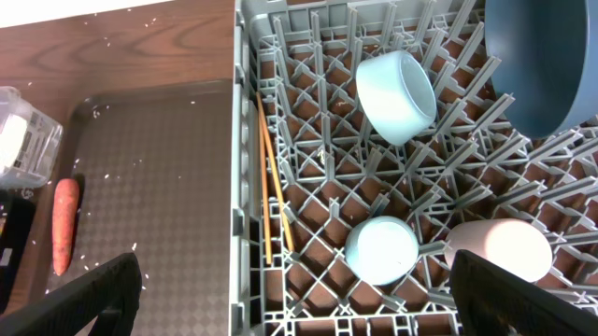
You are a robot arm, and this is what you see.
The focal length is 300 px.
[request] How far are you from the light-blue cup seen at 380,246? Measure from the fingertips.
A) 15.3 inches
B) 8.4 inches
[reply] B) 8.4 inches
